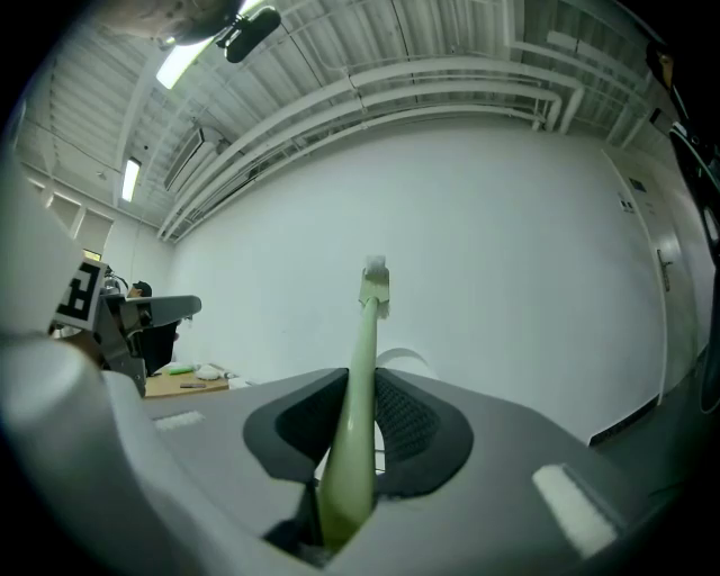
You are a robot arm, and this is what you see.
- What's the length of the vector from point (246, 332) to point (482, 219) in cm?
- About 164.9 cm.
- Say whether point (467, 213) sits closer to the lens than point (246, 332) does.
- Yes.
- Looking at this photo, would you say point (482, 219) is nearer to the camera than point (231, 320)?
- Yes.
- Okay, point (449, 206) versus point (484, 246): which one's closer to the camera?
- Point (484, 246).
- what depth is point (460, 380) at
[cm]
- About 60.0 cm.
